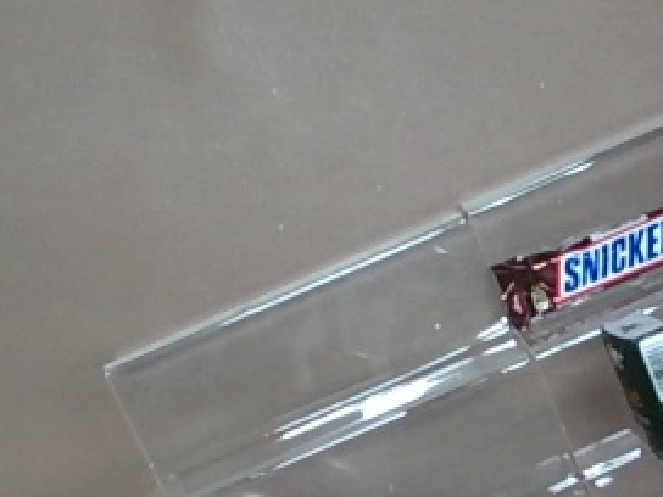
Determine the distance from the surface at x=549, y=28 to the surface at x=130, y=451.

354 mm

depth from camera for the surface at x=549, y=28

571 mm

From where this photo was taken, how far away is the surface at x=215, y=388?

583 mm

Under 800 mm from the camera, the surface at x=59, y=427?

Yes

